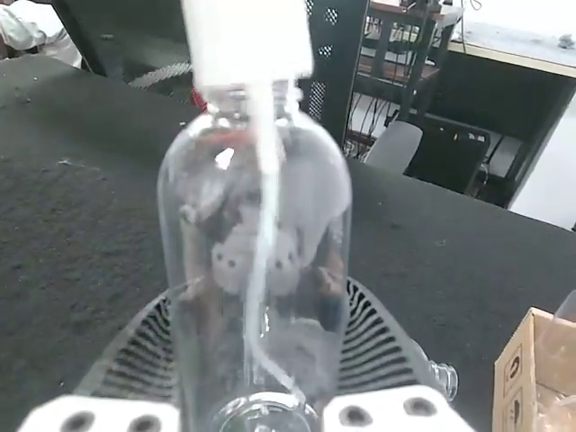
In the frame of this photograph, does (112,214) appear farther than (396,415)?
Yes

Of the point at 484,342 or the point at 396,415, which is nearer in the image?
the point at 396,415

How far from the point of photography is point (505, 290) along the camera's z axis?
0.994ft

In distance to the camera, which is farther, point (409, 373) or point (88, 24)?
point (88, 24)

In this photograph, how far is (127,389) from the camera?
0.106m

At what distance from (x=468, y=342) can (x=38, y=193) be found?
1.131 ft

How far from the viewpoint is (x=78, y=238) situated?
0.302 m

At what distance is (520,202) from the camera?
5.617 feet

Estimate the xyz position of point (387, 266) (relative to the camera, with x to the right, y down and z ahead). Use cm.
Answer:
(7.9, 4.1, 31.0)

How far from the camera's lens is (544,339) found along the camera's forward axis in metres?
0.228

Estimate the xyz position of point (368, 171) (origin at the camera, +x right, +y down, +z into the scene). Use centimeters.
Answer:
(8.7, -4.2, 41.6)

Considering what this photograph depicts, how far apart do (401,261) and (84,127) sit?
1.141ft

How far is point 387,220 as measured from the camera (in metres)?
0.356

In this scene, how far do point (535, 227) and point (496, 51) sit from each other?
52.84 inches

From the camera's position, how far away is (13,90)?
50.0cm

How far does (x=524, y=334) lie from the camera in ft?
0.710

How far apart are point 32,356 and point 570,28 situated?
69.76 inches

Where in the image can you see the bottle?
(260,234)
